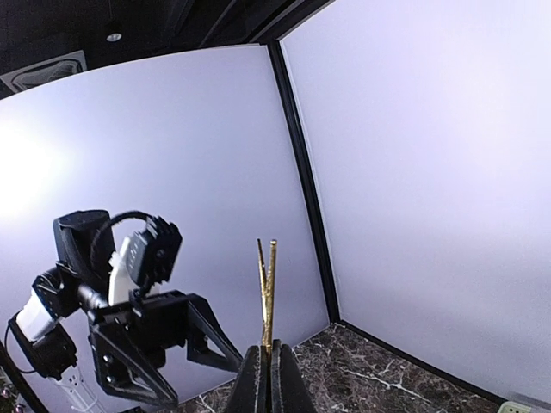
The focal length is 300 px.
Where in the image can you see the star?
(268, 292)

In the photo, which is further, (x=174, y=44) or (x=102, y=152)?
(x=174, y=44)

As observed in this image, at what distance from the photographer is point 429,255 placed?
58.4cm

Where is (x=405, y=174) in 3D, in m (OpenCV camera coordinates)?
(0.297, -0.071, 0.588)

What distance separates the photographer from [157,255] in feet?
0.698

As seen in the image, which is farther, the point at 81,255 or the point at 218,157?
the point at 218,157

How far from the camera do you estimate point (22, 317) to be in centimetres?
34.1

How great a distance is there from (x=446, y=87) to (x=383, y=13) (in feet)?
0.676

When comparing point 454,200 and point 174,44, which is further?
point 174,44

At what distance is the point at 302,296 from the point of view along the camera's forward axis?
3.064 feet

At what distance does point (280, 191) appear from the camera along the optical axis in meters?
0.866

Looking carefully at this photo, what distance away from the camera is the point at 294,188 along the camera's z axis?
0.889 metres

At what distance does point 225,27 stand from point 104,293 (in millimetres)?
3769

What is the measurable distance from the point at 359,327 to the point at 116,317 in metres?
0.860

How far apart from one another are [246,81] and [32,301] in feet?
2.415

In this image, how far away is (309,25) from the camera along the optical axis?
2.225 ft

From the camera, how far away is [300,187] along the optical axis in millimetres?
897

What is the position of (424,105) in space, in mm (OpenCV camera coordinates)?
(303, -196, 490)
